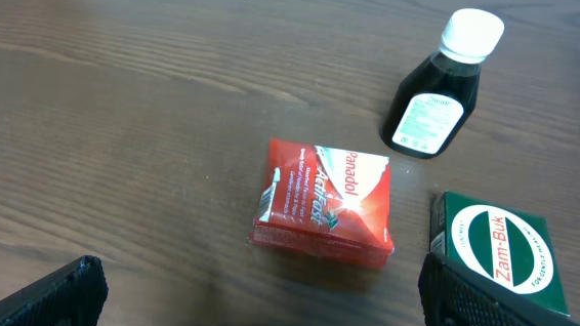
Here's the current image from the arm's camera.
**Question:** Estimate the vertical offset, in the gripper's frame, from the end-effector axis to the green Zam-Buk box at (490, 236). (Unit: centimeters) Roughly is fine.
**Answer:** It's 6cm down.

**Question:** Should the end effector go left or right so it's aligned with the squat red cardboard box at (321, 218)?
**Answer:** right

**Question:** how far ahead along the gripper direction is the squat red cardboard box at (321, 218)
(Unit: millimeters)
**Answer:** 92mm.

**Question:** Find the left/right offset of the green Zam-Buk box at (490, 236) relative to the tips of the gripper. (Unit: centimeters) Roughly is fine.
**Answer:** My estimate is 14cm right.

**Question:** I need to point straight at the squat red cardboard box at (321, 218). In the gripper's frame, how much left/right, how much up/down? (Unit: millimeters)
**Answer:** Move the gripper 40mm right and 51mm down.

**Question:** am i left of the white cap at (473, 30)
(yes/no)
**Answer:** yes

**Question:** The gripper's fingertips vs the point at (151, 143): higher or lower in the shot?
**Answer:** The gripper's fingertips are lower in the shot.

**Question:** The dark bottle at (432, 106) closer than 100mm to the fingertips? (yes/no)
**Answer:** no

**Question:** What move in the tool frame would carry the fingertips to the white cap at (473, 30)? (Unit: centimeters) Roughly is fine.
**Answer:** Shift 13cm right, 5cm up and 14cm forward.

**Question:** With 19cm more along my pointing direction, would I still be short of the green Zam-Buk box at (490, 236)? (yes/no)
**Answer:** no

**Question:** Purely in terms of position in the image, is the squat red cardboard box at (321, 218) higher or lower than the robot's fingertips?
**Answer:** The squat red cardboard box at (321, 218) is higher in the image.

